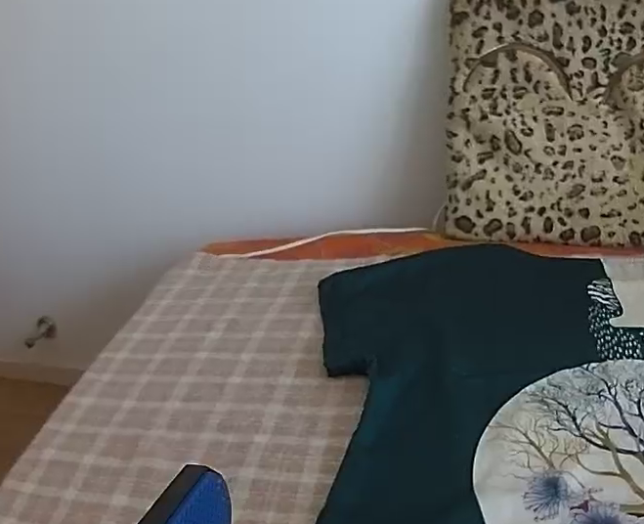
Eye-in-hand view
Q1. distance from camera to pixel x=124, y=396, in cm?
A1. 53.9 cm

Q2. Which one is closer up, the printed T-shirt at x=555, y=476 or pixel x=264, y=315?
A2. the printed T-shirt at x=555, y=476

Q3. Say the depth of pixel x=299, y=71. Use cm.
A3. 83.7 cm

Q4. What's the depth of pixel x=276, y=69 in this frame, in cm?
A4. 84.4 cm

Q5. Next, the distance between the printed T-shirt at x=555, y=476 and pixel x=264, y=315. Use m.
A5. 0.364 m

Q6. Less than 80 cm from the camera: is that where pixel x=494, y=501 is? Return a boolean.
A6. true

